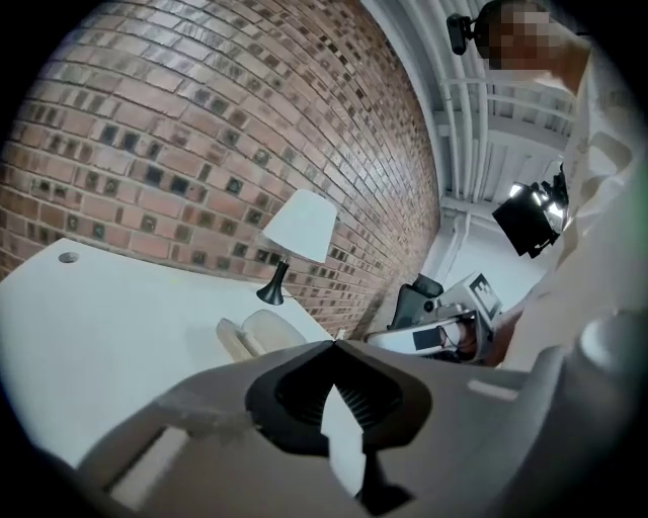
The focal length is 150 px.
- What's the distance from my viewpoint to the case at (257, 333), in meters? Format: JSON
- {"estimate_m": 0.285}
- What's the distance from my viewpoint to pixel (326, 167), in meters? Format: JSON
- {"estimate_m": 0.562}
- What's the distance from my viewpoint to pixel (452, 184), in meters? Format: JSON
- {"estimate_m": 1.824}
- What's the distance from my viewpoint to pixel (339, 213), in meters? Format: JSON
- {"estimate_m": 0.708}
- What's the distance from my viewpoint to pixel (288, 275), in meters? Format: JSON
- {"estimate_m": 0.648}
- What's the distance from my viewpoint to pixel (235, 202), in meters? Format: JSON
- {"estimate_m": 0.408}
